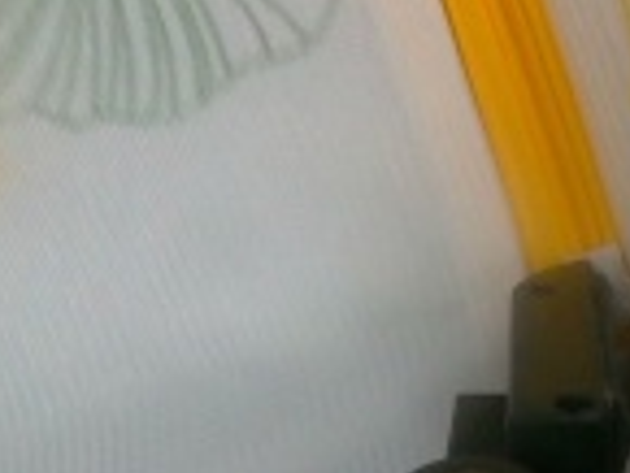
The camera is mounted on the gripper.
the bag at (149, 323) camera depth: 0.12 m
camera range to the surface at (497, 466): 0.07 m
